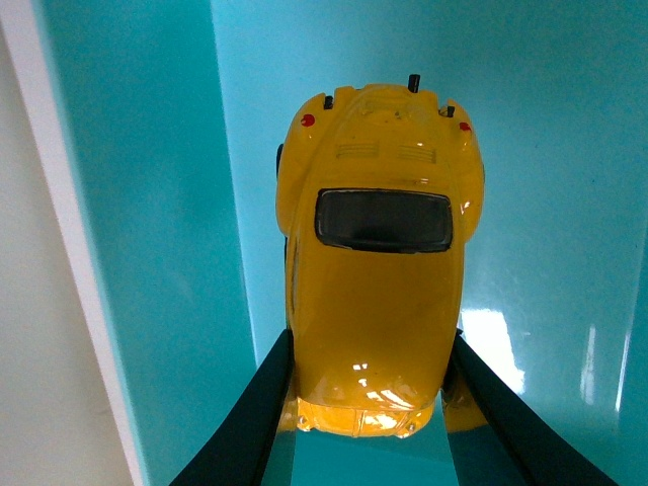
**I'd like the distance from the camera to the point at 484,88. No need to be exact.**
Roughly 19 cm.

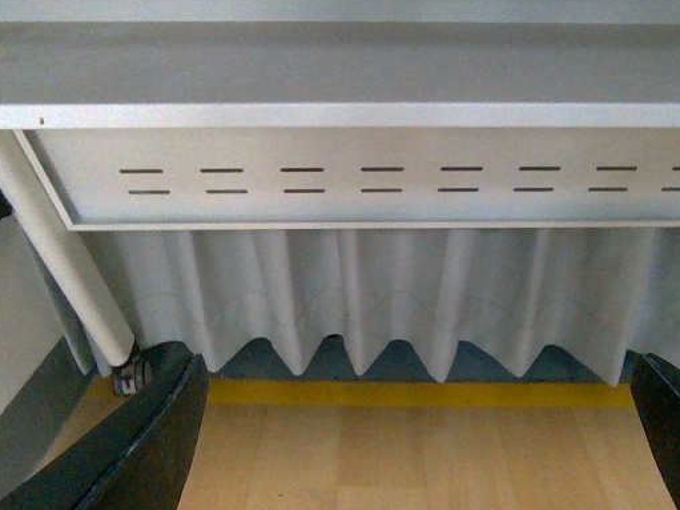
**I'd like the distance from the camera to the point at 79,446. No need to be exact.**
Roughly 7 cm.

